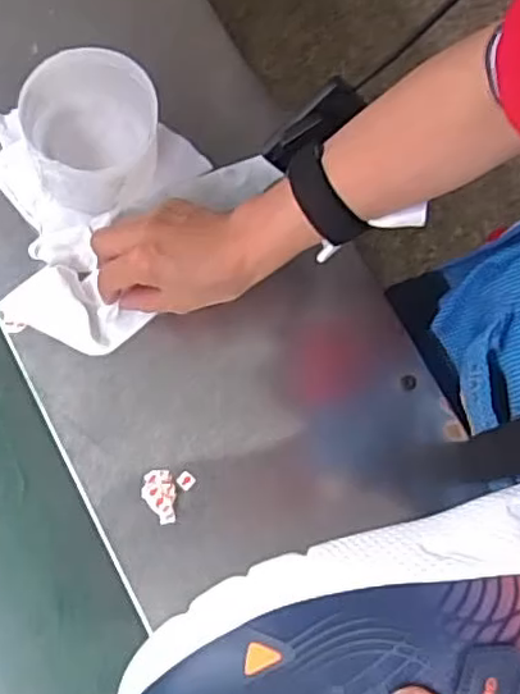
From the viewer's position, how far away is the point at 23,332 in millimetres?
540

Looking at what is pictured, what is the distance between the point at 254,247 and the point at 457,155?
0.13 m

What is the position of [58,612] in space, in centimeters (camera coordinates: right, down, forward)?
(-14.2, 18.6, 53.3)

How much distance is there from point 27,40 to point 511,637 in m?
0.54

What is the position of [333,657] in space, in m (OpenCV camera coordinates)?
(0.032, 0.135, 0.337)

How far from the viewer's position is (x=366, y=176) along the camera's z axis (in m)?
0.42

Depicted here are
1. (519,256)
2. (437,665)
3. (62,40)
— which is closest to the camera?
(437,665)

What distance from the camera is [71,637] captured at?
530 mm

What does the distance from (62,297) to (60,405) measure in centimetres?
7.8

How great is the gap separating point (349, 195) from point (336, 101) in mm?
77

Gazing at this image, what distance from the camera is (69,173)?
0.49 meters

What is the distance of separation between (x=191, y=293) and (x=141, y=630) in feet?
0.79

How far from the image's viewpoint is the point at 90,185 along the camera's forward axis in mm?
504

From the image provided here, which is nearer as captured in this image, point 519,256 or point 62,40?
point 519,256

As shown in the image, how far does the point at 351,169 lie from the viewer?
1.376ft

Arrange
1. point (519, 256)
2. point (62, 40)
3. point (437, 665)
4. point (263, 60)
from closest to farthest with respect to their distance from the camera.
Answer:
point (437, 665) → point (519, 256) → point (62, 40) → point (263, 60)

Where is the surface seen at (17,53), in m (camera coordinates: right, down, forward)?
(-0.196, -0.237, 0.586)

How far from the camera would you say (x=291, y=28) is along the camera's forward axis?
1387 mm

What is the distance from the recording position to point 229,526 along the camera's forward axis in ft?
1.74

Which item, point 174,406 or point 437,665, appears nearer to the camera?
point 437,665

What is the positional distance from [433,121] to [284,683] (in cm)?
28.1

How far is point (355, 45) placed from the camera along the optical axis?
1.40 meters

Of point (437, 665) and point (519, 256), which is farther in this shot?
point (519, 256)
